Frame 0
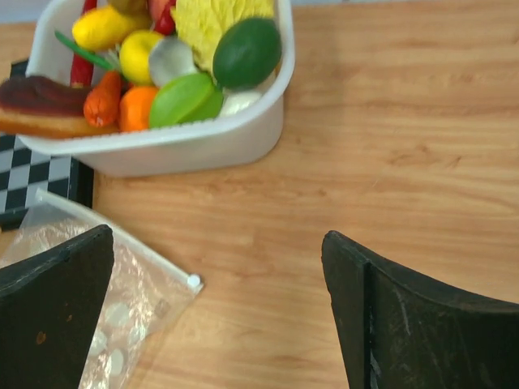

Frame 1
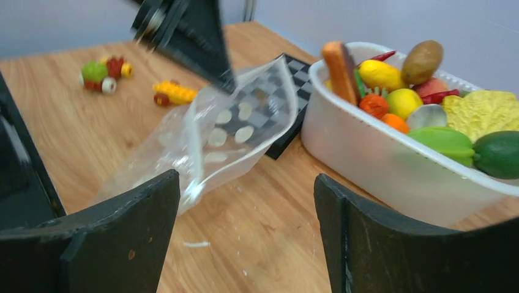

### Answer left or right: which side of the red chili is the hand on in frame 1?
Left.

